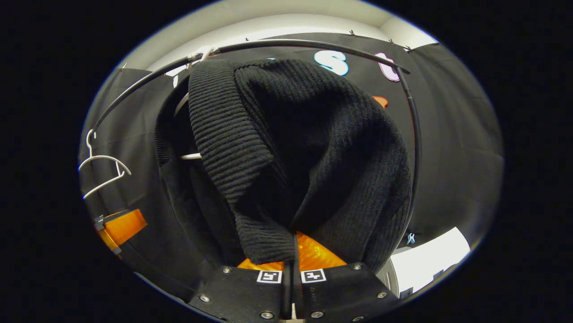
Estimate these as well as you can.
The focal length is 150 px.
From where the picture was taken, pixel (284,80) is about 0.09 meters away.
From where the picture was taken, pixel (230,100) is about 0.09 meters away.
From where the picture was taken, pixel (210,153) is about 0.08 meters away.
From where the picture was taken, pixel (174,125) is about 0.17 meters away.
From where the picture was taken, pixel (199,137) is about 0.08 meters away.
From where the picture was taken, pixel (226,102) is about 0.09 meters away.
